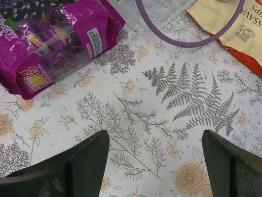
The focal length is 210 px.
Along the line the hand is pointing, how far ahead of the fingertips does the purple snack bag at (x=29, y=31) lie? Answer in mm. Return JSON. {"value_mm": 119}
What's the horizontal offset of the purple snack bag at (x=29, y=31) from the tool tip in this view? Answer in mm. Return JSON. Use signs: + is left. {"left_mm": 131}
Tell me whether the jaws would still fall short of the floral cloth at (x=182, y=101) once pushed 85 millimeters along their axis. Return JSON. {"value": true}
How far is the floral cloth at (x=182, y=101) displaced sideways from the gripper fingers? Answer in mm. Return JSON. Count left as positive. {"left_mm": -39}
